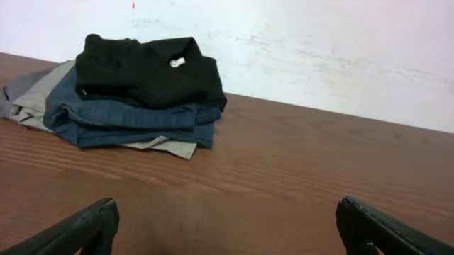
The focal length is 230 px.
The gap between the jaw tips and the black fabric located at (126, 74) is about 31.9 centimeters.
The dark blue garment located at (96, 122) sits 28.0 centimeters from the gripper's fingertips.
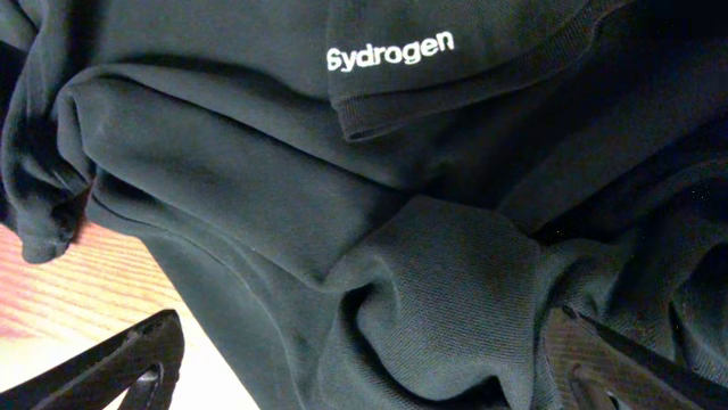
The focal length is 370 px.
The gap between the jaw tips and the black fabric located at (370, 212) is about 7.2 centimeters.
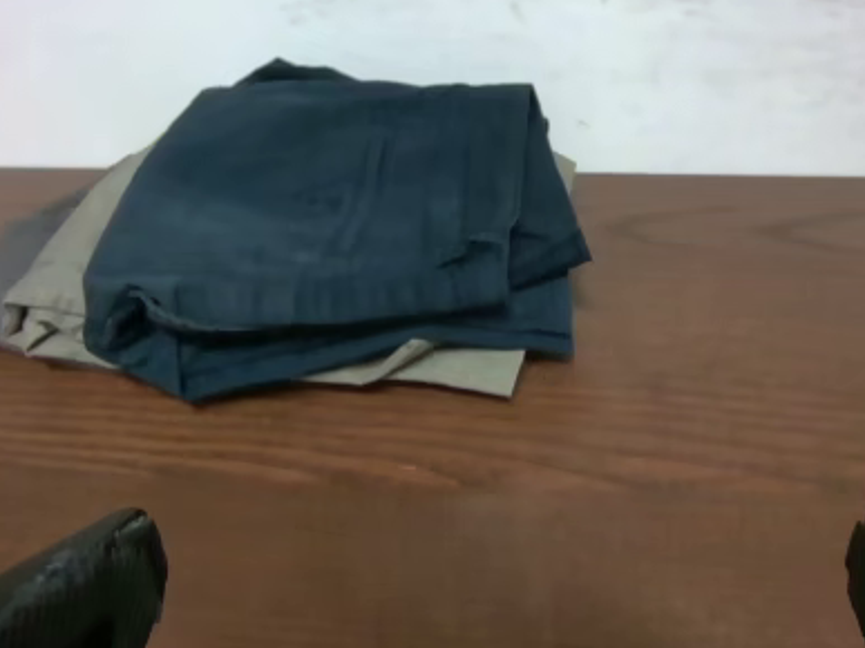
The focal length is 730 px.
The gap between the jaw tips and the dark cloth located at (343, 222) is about 34.0 centimeters.
